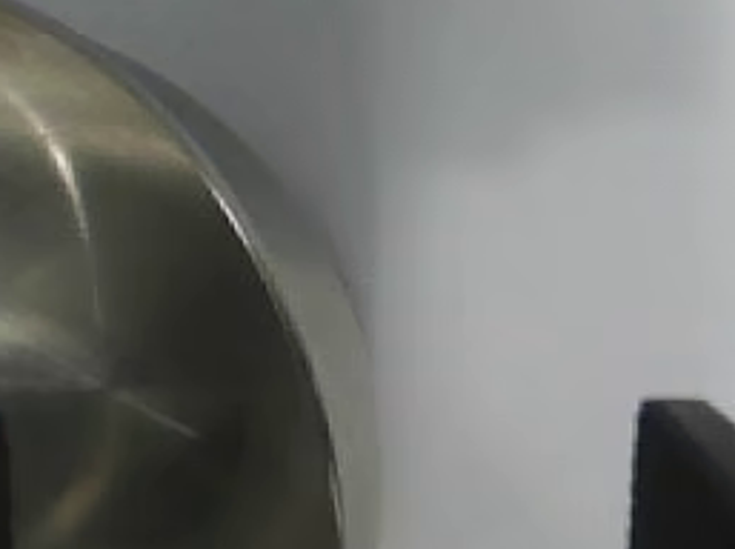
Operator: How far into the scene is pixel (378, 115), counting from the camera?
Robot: The camera is 12.4 inches from pixel (378, 115).
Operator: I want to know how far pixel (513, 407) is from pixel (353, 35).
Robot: My estimate is 3.4 inches.
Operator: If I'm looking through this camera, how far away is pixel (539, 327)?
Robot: It's roughly 12.2 inches from the lens.
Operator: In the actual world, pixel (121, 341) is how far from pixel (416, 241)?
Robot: 2.8 inches
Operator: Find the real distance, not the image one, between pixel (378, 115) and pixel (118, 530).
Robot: Somewhere around 4.3 inches.
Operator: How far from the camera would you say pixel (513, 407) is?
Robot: Somewhere near 12.3 inches.
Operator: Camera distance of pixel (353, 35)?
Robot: It's 12.4 inches away.
